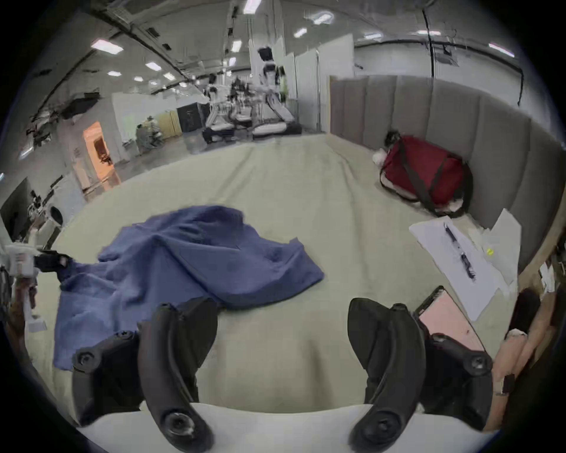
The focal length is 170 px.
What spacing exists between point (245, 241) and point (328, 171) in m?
0.318

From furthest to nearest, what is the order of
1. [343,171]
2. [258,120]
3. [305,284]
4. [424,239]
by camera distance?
[258,120]
[343,171]
[424,239]
[305,284]

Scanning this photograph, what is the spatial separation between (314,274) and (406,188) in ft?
1.070

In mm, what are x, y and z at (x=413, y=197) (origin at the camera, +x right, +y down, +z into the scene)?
(307, -68, 311)

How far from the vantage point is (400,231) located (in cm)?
25.1

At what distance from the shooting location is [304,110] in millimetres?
3046

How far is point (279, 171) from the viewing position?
0.463m

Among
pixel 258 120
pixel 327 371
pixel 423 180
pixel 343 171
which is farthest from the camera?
pixel 258 120

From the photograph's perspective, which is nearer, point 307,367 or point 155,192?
point 307,367

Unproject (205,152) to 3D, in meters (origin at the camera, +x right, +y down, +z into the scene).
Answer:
(-0.424, -0.403, 0.789)

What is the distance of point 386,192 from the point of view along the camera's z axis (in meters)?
0.348

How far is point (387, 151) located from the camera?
42.6 cm

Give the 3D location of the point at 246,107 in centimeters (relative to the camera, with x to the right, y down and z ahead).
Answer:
(-103.2, -336.2, 388.5)

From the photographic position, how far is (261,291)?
0.590 ft

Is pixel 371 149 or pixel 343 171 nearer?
pixel 343 171

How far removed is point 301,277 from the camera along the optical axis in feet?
0.652

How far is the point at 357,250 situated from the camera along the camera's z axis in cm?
23.2

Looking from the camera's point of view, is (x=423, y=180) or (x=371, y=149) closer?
(x=423, y=180)

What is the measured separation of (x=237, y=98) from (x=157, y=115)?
4.578 metres

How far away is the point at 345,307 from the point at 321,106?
128.56 inches

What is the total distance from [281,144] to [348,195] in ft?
1.680

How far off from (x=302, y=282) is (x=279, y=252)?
0.173 feet

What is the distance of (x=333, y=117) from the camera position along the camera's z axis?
0.781 m
